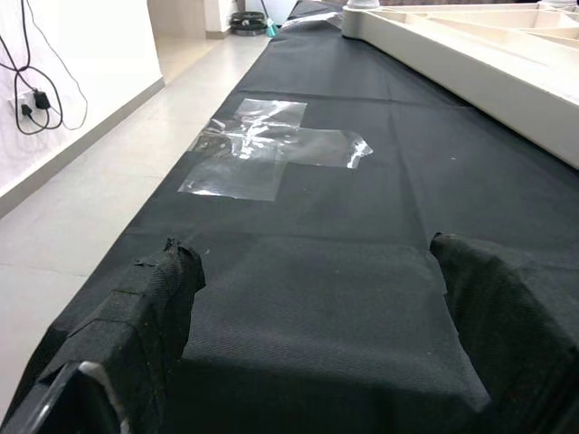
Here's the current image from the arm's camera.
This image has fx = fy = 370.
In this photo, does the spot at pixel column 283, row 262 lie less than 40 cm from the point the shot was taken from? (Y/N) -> Y
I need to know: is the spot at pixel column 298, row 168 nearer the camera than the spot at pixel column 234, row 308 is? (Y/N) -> N
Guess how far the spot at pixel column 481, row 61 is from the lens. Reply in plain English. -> The spot at pixel column 481, row 61 has a depth from the camera of 32.6 cm.
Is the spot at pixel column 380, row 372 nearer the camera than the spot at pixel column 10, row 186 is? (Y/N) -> Y
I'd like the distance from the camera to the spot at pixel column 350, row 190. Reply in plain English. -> The photo places the spot at pixel column 350, row 190 at a depth of 22.2 cm.
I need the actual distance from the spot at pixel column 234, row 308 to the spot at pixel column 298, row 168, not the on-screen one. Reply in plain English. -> A straight line from the spot at pixel column 234, row 308 to the spot at pixel column 298, row 168 would be 11.5 cm long.
